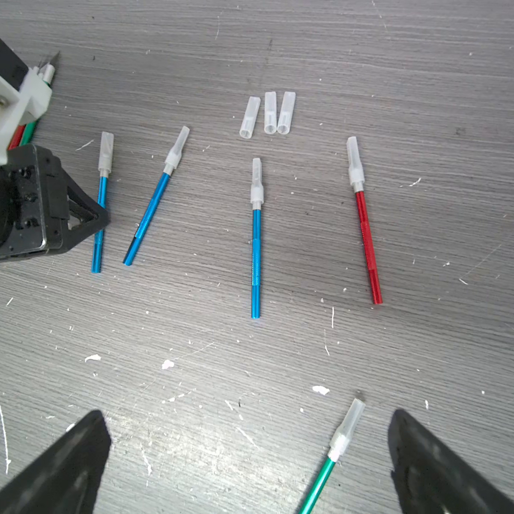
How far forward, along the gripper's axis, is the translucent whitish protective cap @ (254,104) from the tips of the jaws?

Looks like 269 mm.

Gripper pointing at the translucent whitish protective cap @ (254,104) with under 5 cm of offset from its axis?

no

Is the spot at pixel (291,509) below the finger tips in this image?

Yes.

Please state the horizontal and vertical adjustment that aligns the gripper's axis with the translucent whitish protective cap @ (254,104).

The gripper should go 1 mm left and 89 mm up.

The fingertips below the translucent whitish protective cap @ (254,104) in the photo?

Yes.

